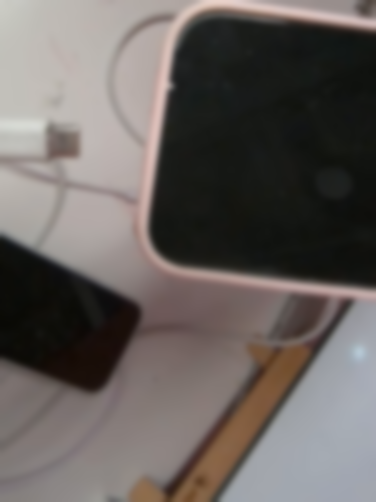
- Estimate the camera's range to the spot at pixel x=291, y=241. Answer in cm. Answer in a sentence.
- Along the camera's viewing axis, the spot at pixel x=291, y=241 is 9.9 cm out.
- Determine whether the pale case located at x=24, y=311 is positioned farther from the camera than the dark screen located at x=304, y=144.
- yes
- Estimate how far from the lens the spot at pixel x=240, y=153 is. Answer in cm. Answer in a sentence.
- In camera coordinates, the spot at pixel x=240, y=153 has a depth of 9.2 cm.
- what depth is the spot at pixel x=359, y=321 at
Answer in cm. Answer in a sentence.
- The spot at pixel x=359, y=321 appears at a camera distance of 43.8 cm.
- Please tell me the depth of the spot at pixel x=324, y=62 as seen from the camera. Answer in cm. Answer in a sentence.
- Measured from the camera, the spot at pixel x=324, y=62 is 9.0 cm away.
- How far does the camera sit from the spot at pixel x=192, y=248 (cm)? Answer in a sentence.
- Relative to the camera, the spot at pixel x=192, y=248 sits at a depth of 9.7 cm.
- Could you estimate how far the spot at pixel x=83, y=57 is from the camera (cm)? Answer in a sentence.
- The distance between the lens and the spot at pixel x=83, y=57 is 28.3 cm.
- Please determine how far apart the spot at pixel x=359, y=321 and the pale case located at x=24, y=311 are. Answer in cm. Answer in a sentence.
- A straight line from the spot at pixel x=359, y=321 to the pale case located at x=24, y=311 would be 30.8 cm long.
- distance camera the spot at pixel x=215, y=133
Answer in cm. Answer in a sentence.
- Looking through the camera, the spot at pixel x=215, y=133 is about 9.1 cm away.
